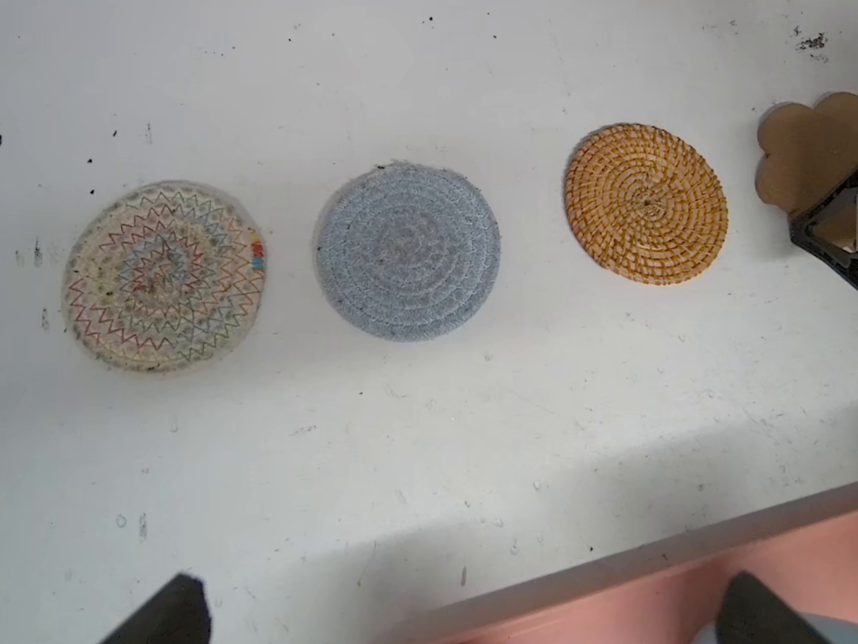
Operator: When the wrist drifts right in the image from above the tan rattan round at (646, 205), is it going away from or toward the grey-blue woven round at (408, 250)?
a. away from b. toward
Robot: a
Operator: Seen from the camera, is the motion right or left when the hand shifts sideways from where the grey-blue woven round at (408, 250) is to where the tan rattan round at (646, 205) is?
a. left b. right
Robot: b
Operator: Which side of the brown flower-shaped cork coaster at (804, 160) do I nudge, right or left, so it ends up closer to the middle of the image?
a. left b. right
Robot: b
